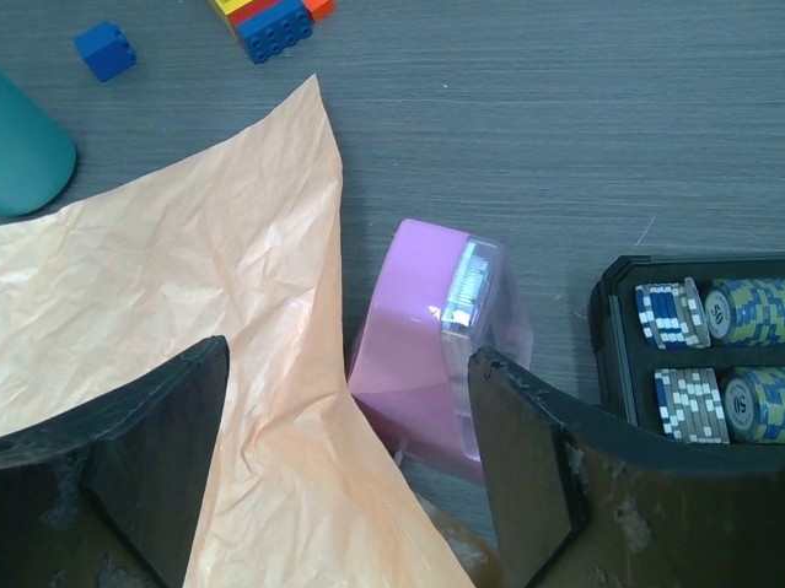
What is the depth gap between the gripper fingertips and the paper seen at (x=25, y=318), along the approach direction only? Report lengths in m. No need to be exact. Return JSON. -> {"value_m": 0.17}
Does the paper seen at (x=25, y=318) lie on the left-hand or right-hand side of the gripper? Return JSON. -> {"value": "left"}
